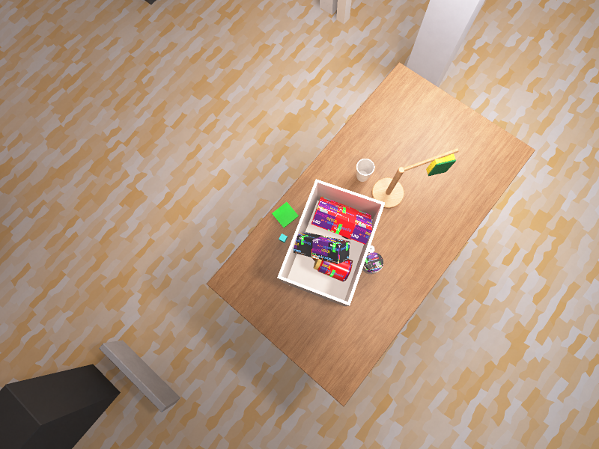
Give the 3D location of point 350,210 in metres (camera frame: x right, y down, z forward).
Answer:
(0.190, -0.051, 1.334)

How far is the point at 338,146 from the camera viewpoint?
1569 millimetres

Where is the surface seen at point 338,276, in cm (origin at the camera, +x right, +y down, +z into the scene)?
(14.0, 18.9, 130.6)

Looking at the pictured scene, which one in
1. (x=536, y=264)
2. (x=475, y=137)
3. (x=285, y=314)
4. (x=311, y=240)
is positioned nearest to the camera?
(x=311, y=240)

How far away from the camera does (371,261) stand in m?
1.349

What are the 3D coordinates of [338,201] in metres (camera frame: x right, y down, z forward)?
(0.155, -0.090, 1.423)

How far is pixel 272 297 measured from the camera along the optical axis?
4.692 ft

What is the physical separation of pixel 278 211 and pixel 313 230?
6.59 inches

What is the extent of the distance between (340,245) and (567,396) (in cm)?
196.9

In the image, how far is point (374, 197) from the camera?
4.895ft

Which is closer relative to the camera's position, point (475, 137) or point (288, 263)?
point (288, 263)

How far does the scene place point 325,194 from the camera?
4.613 ft

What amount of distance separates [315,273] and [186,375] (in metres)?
1.350

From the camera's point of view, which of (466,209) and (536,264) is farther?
(536,264)

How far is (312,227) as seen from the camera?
1.486 m

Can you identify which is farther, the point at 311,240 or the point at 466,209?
the point at 466,209

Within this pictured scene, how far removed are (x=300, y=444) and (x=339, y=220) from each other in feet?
5.240

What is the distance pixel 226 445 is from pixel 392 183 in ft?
6.060

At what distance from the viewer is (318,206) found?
50.01 inches

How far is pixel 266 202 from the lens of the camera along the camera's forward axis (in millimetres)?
2496

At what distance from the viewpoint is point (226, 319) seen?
91.40 inches

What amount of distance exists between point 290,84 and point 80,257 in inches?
76.14

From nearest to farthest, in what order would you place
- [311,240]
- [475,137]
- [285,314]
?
1. [311,240]
2. [285,314]
3. [475,137]
